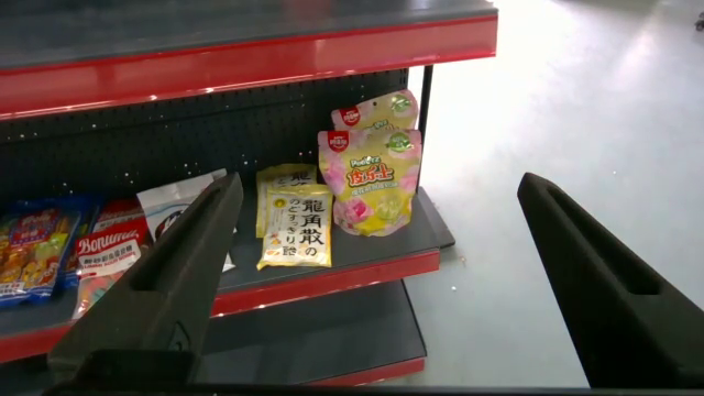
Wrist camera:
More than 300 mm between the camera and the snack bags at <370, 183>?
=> yes
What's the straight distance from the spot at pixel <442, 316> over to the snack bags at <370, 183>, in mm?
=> approximately 707 mm
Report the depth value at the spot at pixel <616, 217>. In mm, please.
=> approximately 1431 mm
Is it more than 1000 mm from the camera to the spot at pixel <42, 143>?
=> no
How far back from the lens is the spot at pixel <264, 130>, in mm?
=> approximately 768 mm
